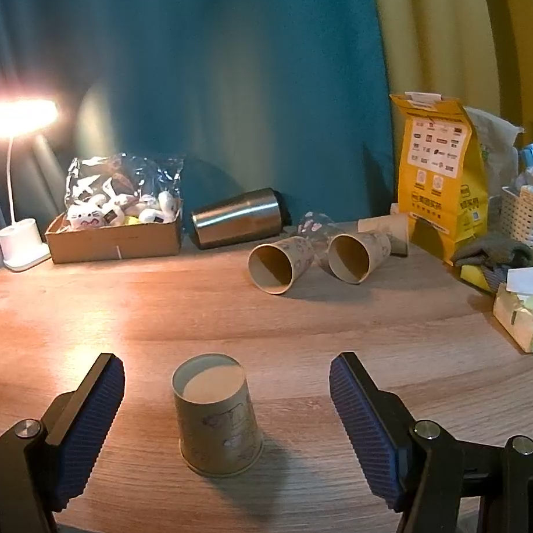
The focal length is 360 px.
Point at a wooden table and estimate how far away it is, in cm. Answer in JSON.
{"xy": [407, 341], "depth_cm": 36.4}
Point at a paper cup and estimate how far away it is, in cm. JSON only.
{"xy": [218, 417], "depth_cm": 22.8}
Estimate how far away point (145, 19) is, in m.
0.53
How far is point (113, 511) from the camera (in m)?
0.22
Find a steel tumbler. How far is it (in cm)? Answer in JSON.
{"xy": [236, 217], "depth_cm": 62.2}
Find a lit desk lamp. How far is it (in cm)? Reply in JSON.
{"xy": [17, 120], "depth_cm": 52.8}
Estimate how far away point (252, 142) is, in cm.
65.4
